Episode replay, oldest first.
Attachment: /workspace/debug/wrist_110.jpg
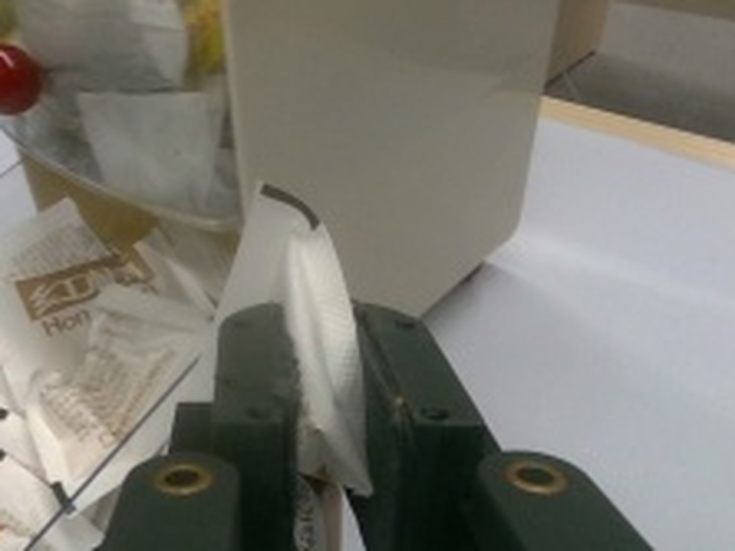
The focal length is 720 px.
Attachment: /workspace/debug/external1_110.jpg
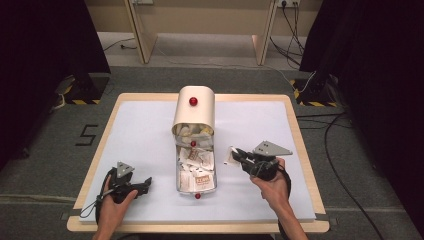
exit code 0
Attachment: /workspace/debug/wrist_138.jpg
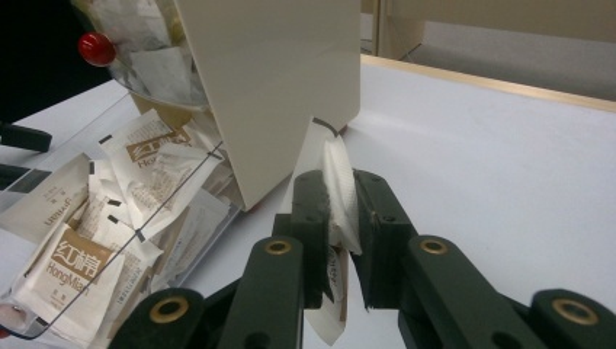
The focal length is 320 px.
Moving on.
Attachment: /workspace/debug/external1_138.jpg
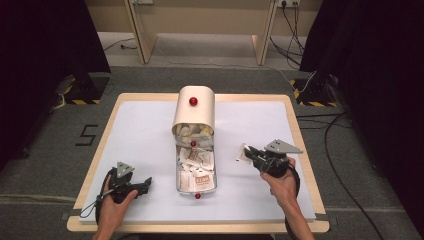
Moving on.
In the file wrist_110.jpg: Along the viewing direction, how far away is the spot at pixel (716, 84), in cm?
193.6 centimeters

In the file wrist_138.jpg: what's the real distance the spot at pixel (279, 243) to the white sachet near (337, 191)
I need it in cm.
2.9 centimeters

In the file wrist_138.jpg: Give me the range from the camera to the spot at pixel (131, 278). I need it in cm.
17.5 centimeters

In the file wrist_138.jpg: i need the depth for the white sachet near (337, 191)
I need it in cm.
9.5 centimeters

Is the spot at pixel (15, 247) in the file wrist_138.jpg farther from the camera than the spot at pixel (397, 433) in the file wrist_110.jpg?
yep

